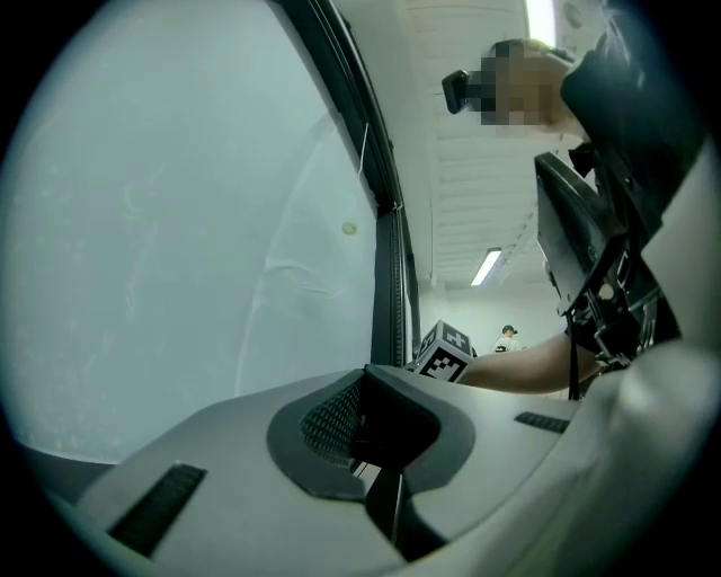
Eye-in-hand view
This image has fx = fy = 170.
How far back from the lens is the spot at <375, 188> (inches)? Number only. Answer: 23.4
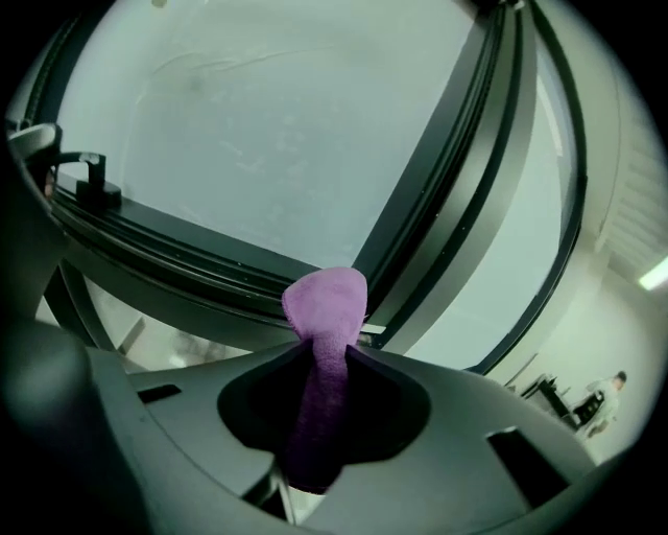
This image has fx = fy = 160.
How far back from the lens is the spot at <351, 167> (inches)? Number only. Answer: 6.3
